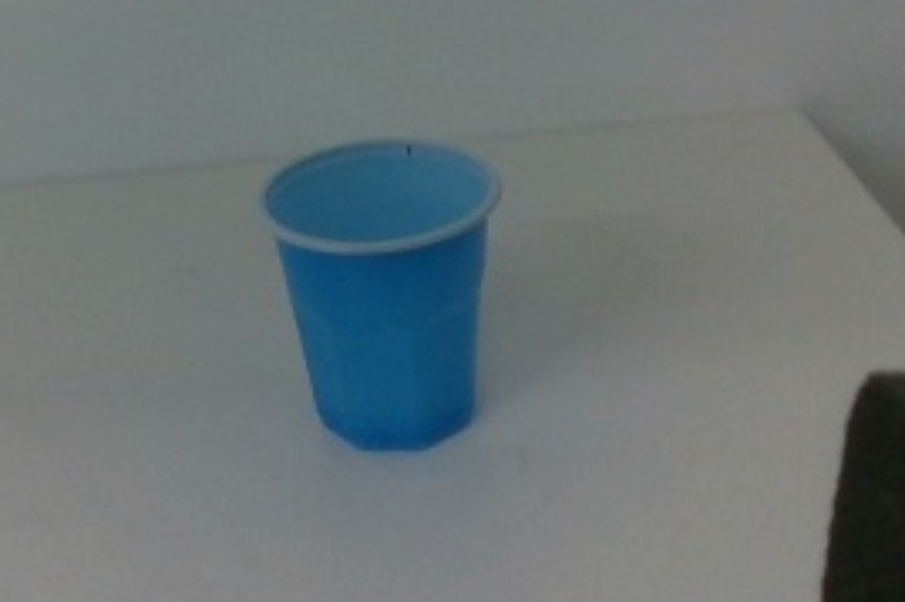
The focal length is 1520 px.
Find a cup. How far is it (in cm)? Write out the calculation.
Position in the image: (378, 206)
Edges: (381, 142), (381, 448)
Apparent size = 448 − 142 = 306 px
Physical size ≈ 9.3 cm
Distance from the camera = focal length × physical size ÷ apparent size = 1520 × 9.3 ÷ 306 = 46.2 cm
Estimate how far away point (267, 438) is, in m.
0.468
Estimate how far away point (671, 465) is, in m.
0.432
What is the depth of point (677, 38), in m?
0.653
